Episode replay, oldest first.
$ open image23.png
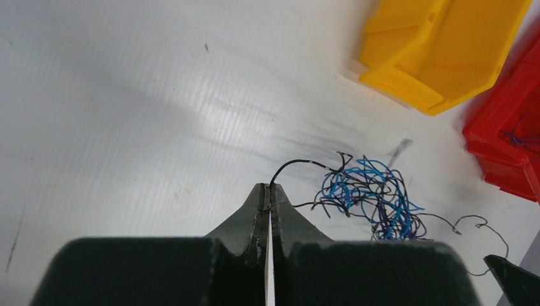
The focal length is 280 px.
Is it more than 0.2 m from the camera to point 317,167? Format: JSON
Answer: {"answer": true}
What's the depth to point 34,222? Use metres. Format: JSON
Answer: {"answer_m": 0.214}
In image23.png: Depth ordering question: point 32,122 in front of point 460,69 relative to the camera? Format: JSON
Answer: {"answer": true}
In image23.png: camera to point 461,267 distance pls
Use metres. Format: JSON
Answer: {"answer_m": 0.033}
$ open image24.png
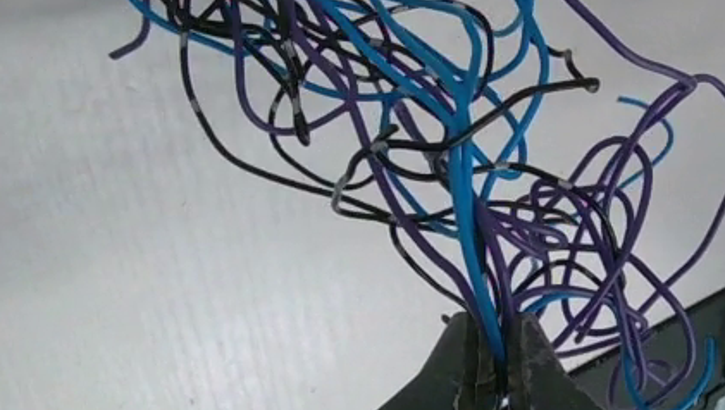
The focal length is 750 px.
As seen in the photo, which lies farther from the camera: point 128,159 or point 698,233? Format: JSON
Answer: {"answer": "point 698,233"}
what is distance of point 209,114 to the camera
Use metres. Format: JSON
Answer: {"answer_m": 0.224}
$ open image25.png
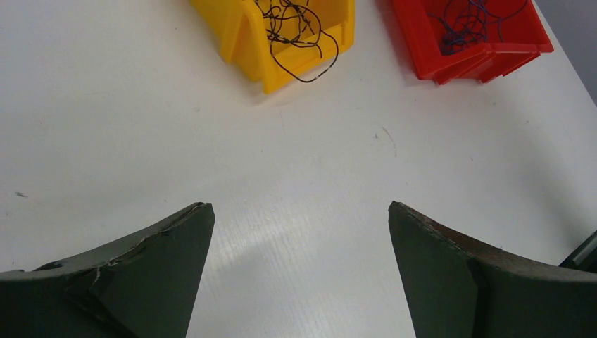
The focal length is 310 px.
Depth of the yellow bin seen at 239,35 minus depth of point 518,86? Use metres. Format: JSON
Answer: {"answer_m": -0.208}
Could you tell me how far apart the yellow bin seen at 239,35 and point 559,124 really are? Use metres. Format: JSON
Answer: {"answer_m": 0.500}
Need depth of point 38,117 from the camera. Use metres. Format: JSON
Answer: {"answer_m": 0.214}
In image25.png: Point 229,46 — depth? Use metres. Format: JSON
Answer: {"answer_m": 0.259}
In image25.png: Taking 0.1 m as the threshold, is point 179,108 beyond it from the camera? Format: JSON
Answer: {"answer": true}
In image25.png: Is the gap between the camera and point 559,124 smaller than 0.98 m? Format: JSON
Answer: {"answer": true}
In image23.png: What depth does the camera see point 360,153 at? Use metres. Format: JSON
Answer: {"answer_m": 0.327}
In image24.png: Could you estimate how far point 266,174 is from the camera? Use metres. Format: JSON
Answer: {"answer_m": 0.235}
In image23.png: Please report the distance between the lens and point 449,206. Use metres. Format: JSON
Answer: {"answer_m": 0.432}
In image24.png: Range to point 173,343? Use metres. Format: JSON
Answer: {"answer_m": 0.251}
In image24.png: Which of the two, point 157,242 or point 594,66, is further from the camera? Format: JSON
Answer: {"answer": "point 594,66"}
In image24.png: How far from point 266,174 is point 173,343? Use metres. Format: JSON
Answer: {"answer_m": 0.063}
